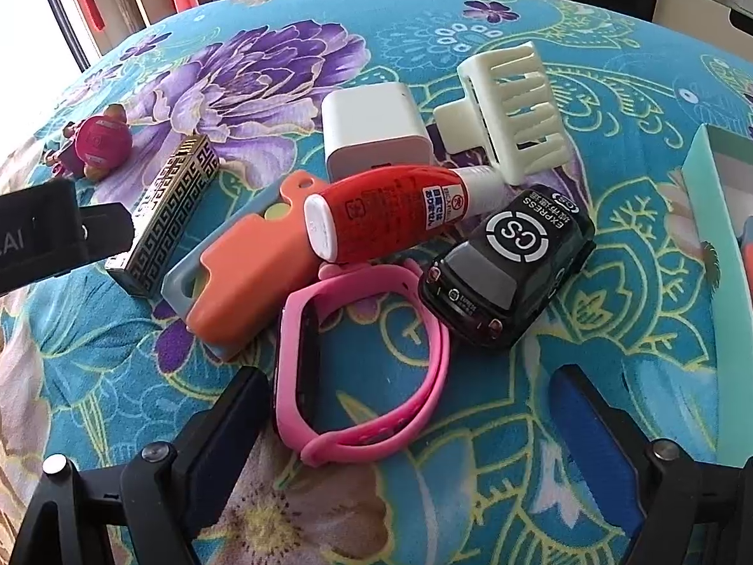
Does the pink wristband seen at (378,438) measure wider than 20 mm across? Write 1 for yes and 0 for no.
1
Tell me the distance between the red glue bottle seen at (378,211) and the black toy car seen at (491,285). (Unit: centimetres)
approx. 4.1 cm
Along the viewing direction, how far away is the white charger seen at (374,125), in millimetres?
approx. 147 mm
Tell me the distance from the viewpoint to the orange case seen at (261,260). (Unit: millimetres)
approx. 117 mm
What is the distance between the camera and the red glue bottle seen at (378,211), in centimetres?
approx. 11.5 cm
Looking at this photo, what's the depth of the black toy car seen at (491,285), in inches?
approx. 3.8 in
